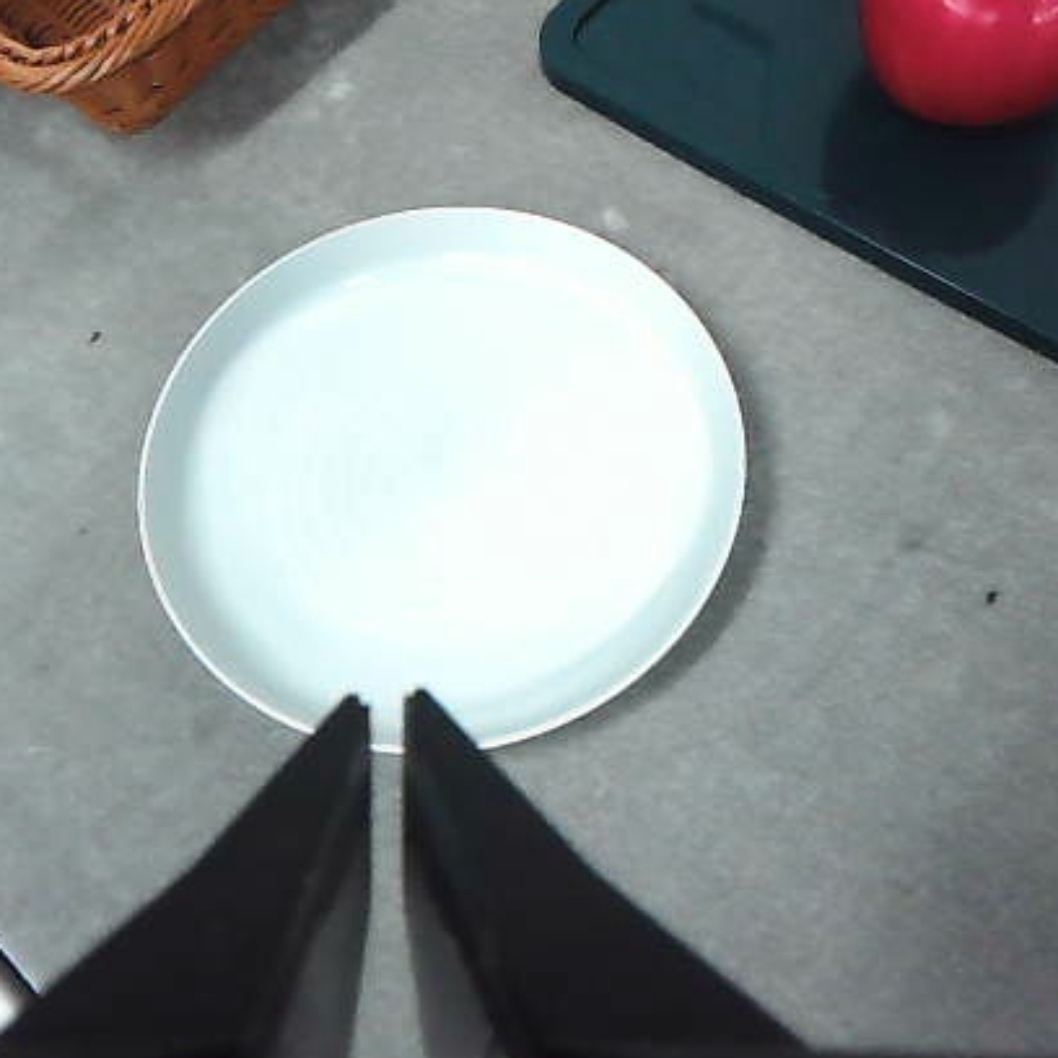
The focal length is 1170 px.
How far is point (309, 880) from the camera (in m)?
0.084
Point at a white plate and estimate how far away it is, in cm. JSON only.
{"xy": [444, 455], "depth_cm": 37.3}
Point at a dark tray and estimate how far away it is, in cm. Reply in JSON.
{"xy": [709, 37], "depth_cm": 43.3}
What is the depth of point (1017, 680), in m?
0.317
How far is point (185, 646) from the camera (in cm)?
36.2
